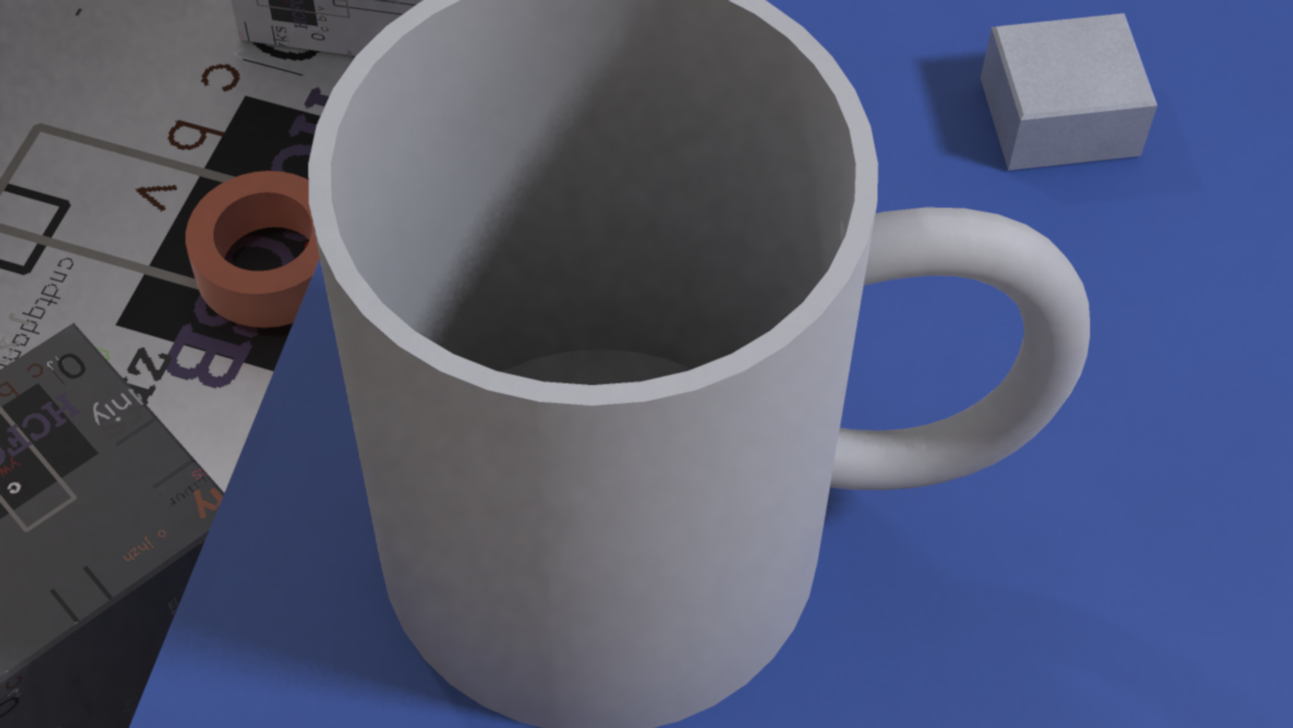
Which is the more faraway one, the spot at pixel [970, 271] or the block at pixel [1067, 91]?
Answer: block at pixel [1067, 91]
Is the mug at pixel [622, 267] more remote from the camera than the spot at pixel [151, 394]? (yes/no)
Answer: no
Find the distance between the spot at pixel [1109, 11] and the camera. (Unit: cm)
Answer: 44.2
